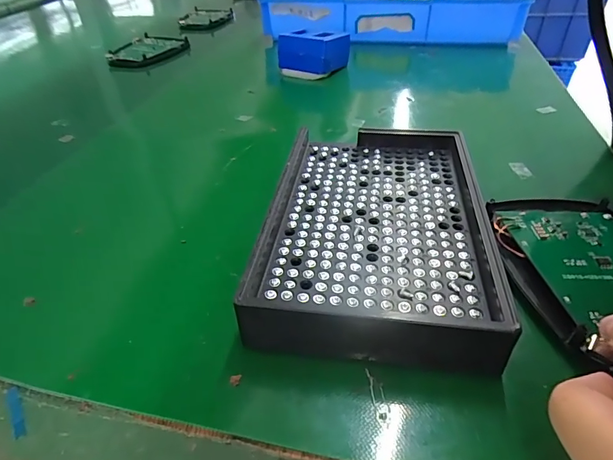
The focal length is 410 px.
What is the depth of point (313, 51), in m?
0.358
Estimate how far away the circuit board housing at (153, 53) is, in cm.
45.6
